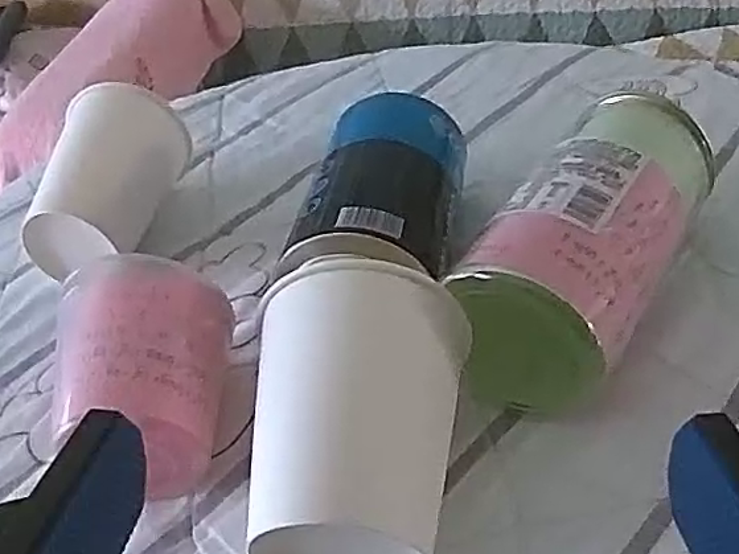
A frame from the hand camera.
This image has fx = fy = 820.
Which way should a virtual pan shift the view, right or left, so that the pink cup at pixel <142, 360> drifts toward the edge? Right
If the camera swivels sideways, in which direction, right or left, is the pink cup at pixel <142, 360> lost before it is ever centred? Right
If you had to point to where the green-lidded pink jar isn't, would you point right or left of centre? Left
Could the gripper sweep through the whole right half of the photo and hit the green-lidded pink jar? Yes
